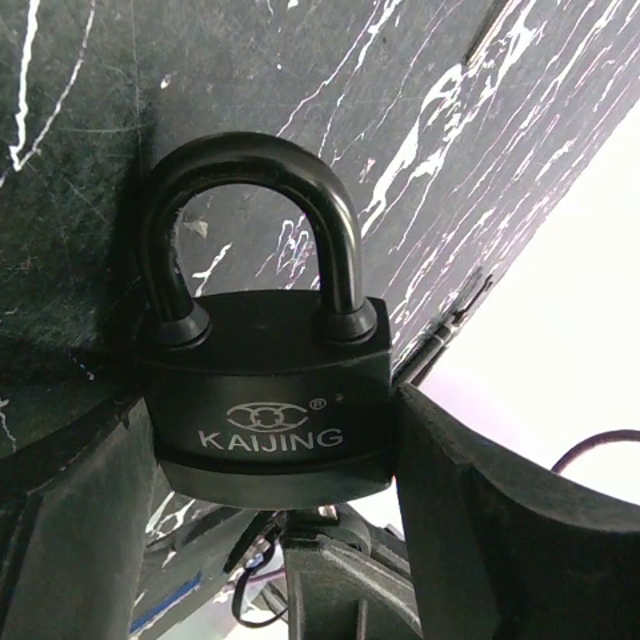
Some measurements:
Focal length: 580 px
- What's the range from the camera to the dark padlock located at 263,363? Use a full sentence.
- Seen from the camera, the dark padlock located at 263,363 lies at a depth of 11.3 centimeters.
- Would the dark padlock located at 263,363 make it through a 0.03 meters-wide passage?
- no
